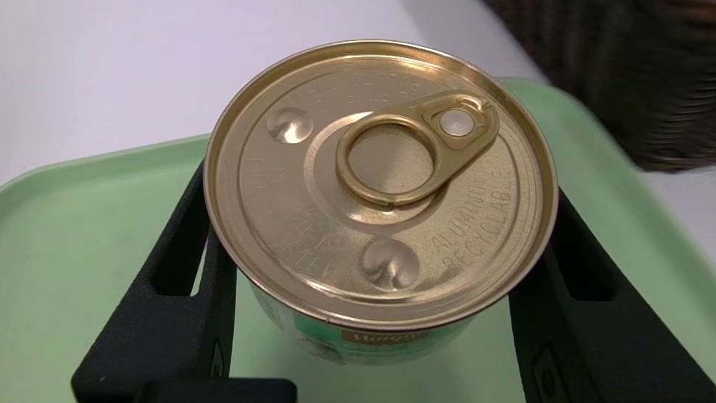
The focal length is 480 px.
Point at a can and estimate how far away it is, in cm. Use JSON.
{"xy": [382, 191], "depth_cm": 8.9}
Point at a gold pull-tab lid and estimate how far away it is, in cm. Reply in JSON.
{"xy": [451, 117], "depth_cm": 9.6}
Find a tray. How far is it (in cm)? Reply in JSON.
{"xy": [75, 216], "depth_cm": 20.2}
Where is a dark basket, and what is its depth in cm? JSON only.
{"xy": [652, 32], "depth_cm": 15.2}
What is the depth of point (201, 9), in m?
0.295
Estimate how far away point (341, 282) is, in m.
0.082
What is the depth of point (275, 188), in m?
0.092
